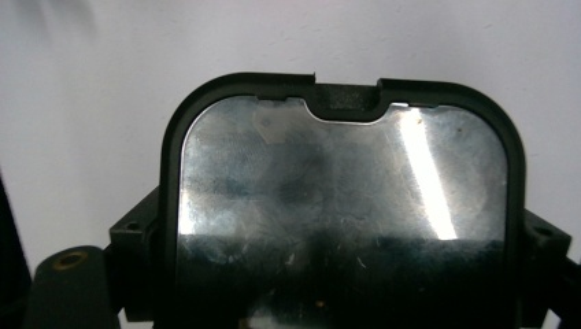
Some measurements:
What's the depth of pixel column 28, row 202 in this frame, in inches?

6.7 inches

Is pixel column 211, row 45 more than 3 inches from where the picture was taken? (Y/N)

Y

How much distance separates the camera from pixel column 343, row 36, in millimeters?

170 millimeters

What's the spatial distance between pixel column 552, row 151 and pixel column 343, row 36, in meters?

0.134 meters

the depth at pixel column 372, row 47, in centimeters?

17.0 centimeters

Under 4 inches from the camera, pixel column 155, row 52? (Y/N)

N

